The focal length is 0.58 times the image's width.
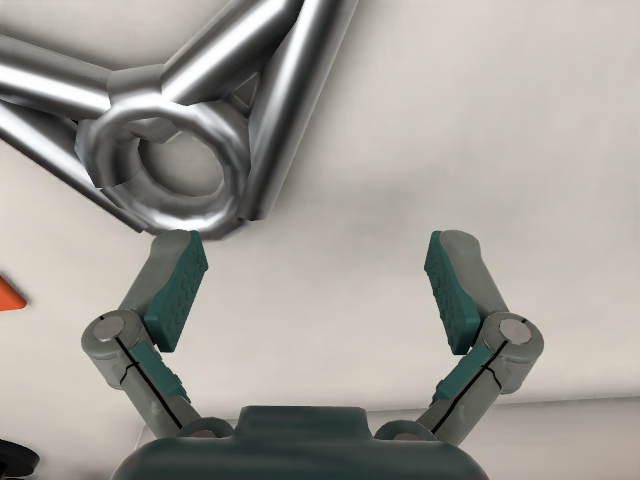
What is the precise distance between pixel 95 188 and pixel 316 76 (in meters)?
0.09

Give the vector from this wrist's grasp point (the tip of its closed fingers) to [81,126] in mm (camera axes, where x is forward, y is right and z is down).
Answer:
(3, -76, -39)

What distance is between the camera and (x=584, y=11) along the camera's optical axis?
11.4cm

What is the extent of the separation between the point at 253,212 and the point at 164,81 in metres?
0.05

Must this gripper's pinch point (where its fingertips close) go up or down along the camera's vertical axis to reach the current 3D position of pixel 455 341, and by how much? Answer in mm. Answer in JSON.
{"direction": "down", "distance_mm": 23}

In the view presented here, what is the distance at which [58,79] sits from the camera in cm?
11.4

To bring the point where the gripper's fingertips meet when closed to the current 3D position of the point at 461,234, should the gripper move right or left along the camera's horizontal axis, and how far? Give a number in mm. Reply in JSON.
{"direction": "right", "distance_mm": 43}

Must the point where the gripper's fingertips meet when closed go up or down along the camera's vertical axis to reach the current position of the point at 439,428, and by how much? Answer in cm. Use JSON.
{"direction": "down", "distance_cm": 3.4}

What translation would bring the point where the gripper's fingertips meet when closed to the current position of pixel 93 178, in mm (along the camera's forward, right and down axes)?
(13, -79, -24)

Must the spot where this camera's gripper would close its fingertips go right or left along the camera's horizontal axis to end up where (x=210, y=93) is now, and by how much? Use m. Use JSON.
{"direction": "left", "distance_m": 0.032}

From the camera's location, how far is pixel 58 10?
11.7 cm

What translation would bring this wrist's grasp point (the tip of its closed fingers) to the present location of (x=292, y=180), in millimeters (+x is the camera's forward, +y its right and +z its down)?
(34, -10, -27)

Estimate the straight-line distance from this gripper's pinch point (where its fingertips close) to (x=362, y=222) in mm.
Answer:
53

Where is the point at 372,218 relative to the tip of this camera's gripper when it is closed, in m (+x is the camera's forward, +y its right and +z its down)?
(0.046, 0.025, -0.012)

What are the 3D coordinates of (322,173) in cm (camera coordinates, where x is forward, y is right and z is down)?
(15.2, 0.1, -2.7)

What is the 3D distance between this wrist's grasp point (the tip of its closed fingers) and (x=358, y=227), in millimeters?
54

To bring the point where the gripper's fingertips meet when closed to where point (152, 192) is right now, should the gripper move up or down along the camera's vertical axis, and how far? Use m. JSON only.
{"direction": "up", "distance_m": 0.021}

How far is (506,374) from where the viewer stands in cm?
8.1

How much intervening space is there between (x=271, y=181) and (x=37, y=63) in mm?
77

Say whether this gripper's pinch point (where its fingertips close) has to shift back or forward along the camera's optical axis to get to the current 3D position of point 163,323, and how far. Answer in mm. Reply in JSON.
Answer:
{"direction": "back", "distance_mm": 27}
